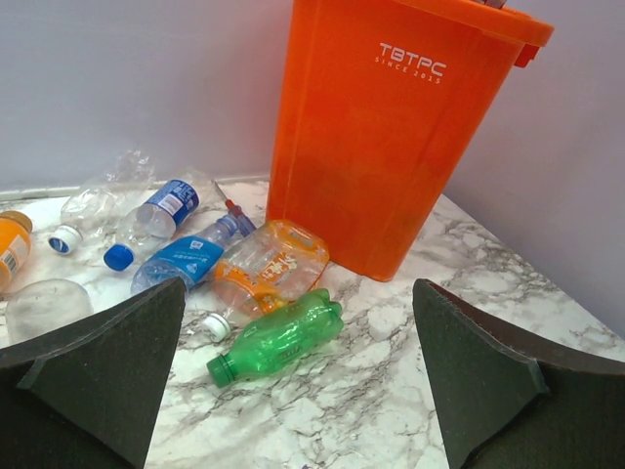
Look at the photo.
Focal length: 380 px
### Which lateral side of the green bottle at 285,334, as seen in the photo, are the fingertips on?
Right

### To end up at the orange bin at 392,85, should the green bottle at 285,334 be nudged left or right?
Right

### Imagine sliding the blue-capped bottle at 148,227 to where the orange bin at 392,85 is: how far left/right, up/down and forward/back does it go, by the camera's axes?
31.6 cm right, 15.7 cm up and 9.3 cm back

### Taking the blue-capped bottle at 148,227 as the starting point, is the green bottle at 285,334 up or down in the frame?
Down

